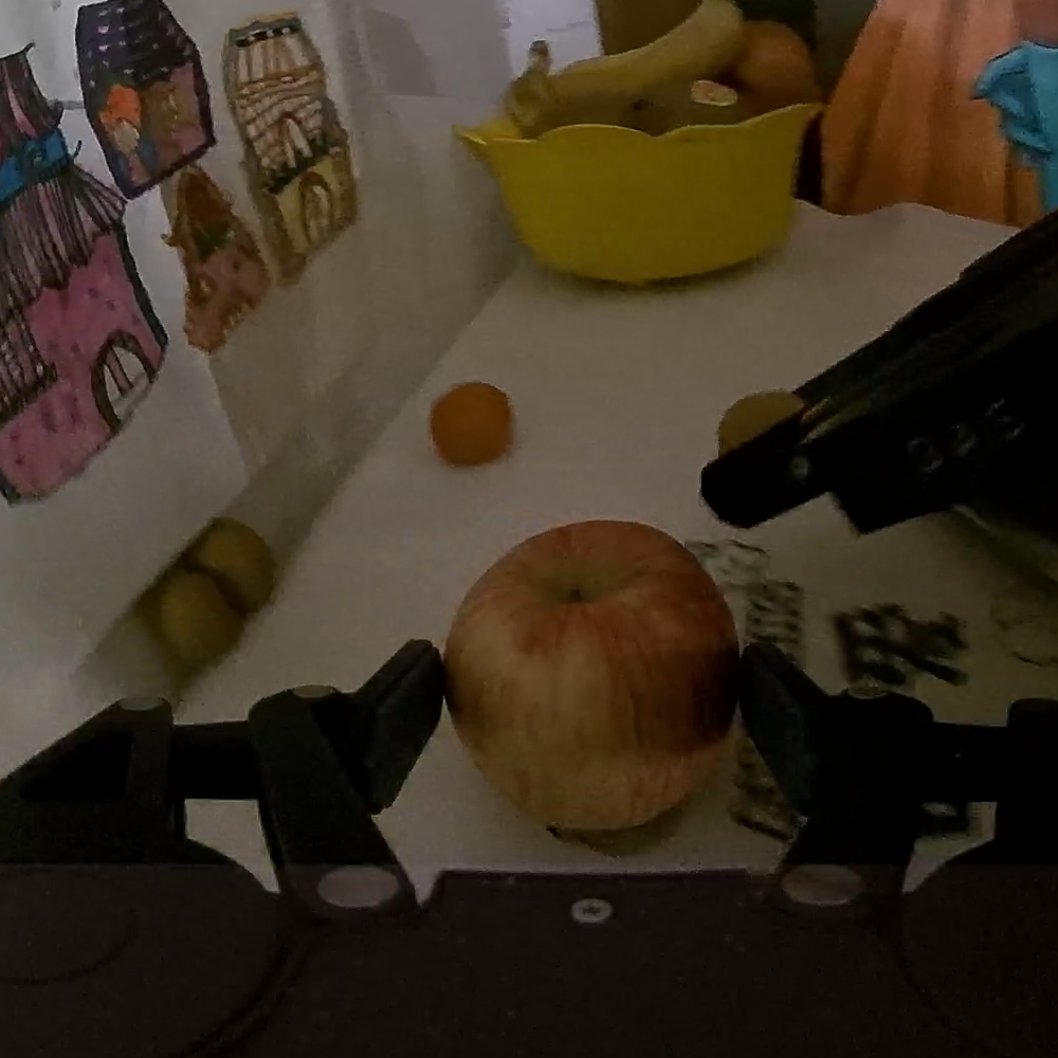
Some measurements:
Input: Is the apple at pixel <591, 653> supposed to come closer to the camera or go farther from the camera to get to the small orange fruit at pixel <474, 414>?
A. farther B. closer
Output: A. farther
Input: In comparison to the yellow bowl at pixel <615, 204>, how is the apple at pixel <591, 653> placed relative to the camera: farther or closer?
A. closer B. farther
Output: A. closer
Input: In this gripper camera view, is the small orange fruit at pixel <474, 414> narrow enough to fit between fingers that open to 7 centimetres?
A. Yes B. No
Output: A. Yes
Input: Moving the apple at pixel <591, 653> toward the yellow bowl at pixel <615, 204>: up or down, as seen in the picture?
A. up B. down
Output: A. up
